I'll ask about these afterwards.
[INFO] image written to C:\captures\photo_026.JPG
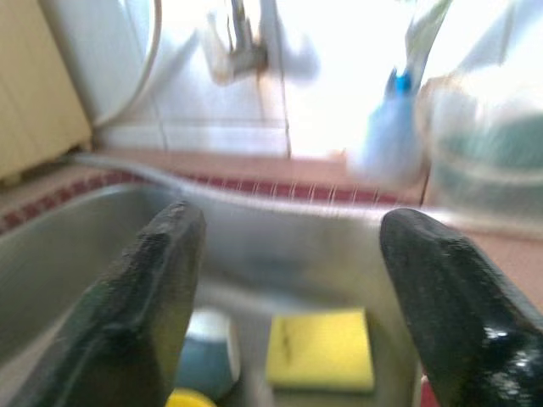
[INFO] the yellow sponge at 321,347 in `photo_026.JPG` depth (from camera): 0.311 meters
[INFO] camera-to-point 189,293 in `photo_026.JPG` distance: 0.080 meters
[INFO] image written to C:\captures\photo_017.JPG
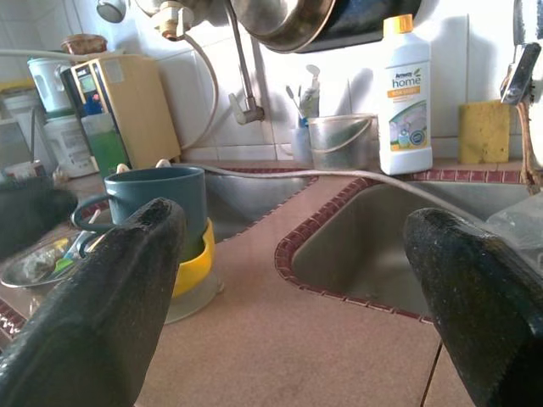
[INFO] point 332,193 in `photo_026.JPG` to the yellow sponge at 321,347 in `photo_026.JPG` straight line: 0.142 meters
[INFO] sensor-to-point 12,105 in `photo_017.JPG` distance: 0.980 meters
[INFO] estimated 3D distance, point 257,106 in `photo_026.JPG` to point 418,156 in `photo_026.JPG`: 0.186 meters
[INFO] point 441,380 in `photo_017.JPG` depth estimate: 0.191 meters
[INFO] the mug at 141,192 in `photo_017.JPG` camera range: 0.261 meters
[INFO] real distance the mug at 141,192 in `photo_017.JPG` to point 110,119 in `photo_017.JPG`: 0.553 meters
